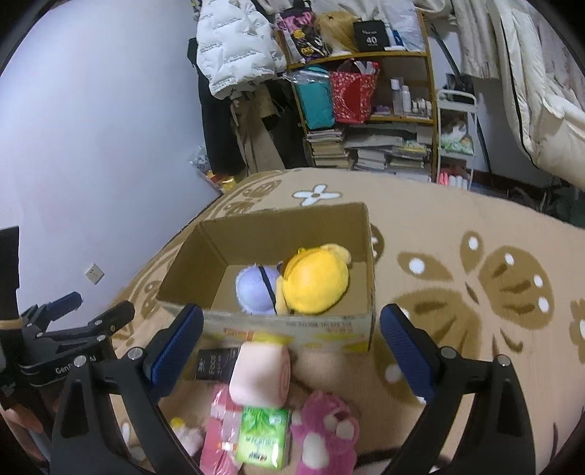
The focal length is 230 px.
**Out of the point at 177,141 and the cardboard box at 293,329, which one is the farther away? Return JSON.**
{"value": "point at 177,141"}

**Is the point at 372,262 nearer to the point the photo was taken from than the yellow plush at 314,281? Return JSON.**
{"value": true}

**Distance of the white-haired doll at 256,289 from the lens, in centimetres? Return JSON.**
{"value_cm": 29}

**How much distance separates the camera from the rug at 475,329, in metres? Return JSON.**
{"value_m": 0.20}

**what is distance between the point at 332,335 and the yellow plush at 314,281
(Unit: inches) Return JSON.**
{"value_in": 3}

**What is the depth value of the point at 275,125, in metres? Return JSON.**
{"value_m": 1.14}

